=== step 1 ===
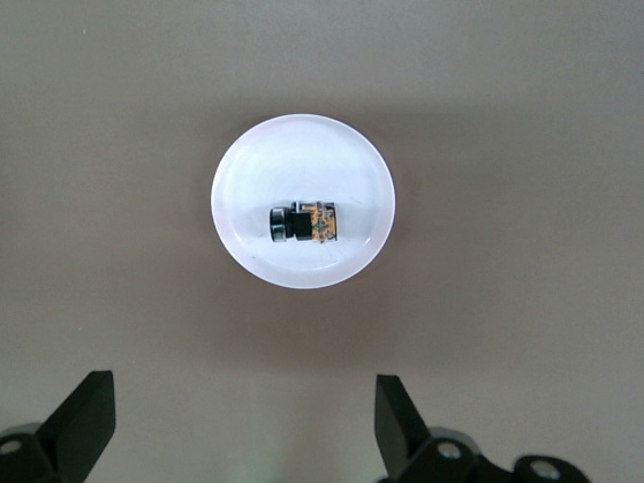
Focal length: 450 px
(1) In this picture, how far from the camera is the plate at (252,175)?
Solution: Approximately 461 millimetres
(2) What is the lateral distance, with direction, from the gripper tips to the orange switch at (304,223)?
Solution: Right: 40 millimetres
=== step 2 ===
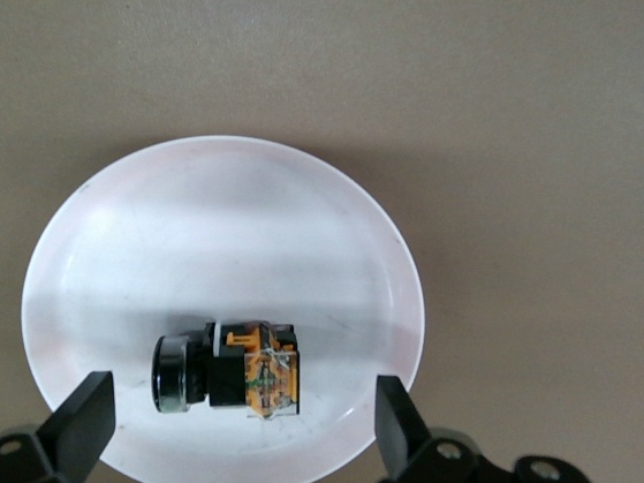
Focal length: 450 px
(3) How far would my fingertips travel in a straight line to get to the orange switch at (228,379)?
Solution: Approximately 39 millimetres
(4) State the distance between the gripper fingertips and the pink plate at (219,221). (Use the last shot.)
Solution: Approximately 78 millimetres
